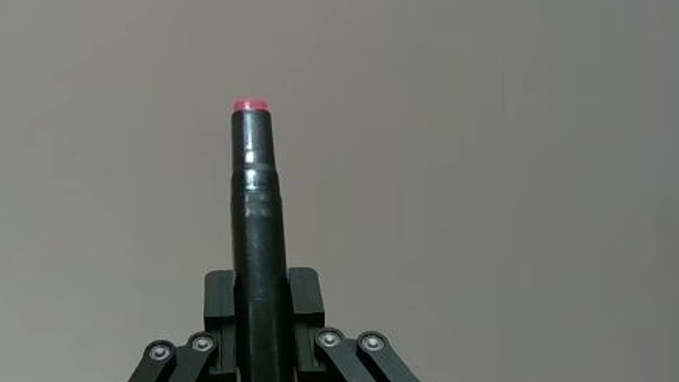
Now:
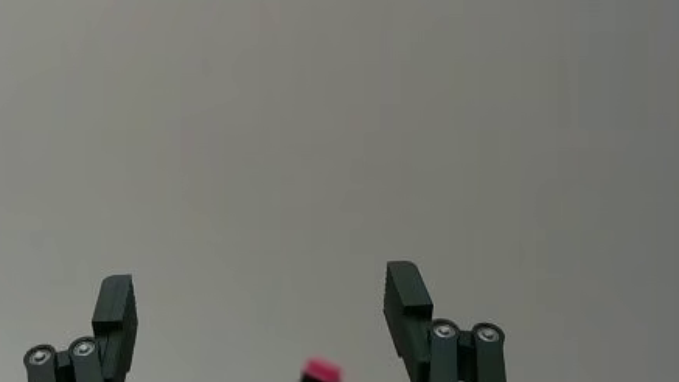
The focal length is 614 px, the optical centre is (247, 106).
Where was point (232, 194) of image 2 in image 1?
hidden
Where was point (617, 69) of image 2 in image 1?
out of view
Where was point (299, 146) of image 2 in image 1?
[360, 138]
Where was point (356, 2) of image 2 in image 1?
out of view
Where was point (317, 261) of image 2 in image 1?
[360, 275]
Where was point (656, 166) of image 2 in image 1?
out of view
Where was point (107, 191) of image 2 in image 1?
[123, 161]
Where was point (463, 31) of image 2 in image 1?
[584, 27]
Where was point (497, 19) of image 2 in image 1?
[630, 17]
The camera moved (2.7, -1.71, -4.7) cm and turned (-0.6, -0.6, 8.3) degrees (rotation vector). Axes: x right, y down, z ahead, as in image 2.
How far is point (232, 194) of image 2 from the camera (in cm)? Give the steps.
Same point in image 1: hidden, so can't triangulate
Estimated depth ≈ 33.2 cm
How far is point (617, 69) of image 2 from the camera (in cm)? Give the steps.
Same point in image 1: out of view, so can't triangulate
Estimated depth ≈ 25.5 cm
